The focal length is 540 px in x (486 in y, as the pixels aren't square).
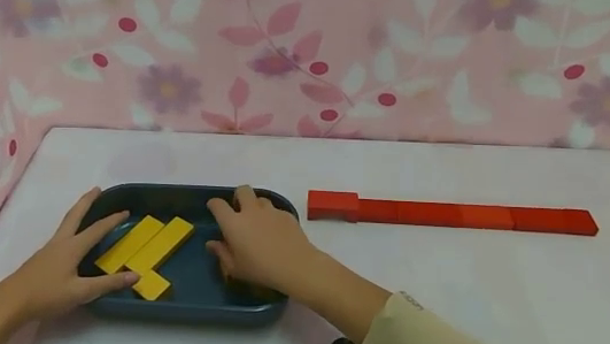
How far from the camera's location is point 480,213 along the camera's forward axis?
27.36 inches

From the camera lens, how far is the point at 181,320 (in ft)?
1.879

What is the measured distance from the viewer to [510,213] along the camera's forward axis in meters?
0.699

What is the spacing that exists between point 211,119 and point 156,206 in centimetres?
18.1

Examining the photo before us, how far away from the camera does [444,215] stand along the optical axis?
68.7 cm

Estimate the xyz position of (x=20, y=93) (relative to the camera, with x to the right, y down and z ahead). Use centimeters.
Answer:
(-38.7, -11.5, 67.8)

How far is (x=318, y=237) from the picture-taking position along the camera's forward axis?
672 millimetres

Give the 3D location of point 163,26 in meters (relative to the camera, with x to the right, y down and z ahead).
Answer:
(-0.179, -0.204, 0.648)

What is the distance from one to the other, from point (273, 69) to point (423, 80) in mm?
195

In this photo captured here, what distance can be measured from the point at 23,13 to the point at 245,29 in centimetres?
28.5

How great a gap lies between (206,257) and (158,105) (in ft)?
0.891

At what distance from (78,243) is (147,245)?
8.8cm

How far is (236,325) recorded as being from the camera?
22.82 inches

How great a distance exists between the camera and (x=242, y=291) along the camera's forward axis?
0.588m

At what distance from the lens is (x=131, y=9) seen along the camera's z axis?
2.071 feet

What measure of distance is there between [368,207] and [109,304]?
31.6cm

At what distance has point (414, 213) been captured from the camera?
68.4 centimetres

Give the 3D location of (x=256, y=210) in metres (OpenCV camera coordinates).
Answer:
(-0.051, 0.043, 0.570)
